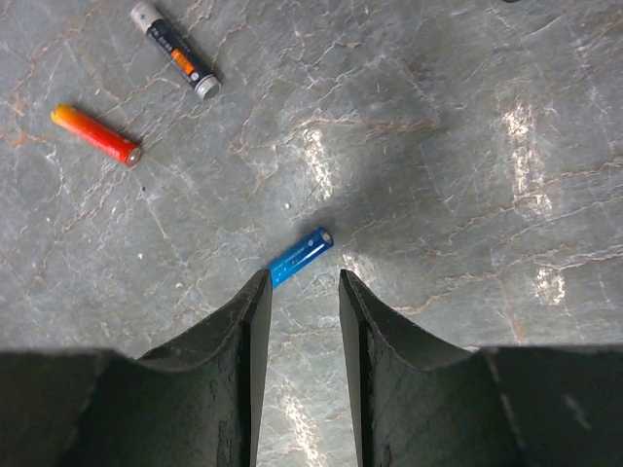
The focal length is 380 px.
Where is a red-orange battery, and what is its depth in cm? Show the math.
Position in the image: (122, 150)
Endpoints: (55, 111), (138, 159)
Size in pixels = √((138 - 55)² + (159 - 111)²) = 96 px
Actual size ≈ 4.4 cm
Distance = focal length · actual size / size in pixels = 380 · 4.4 / 96 = 17.4 cm
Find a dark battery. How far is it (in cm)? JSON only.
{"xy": [152, 23], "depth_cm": 14.6}
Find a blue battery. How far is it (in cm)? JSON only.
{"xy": [284, 267], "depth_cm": 17.2}
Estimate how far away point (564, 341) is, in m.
0.151
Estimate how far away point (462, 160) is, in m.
0.138
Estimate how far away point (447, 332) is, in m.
0.165
